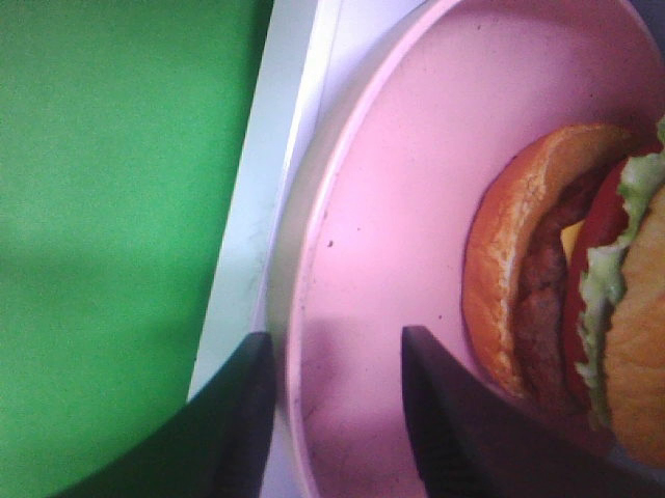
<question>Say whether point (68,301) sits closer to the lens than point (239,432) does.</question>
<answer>nope</answer>
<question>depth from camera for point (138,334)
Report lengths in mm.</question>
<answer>172</answer>
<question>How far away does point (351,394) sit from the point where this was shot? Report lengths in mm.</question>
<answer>163</answer>
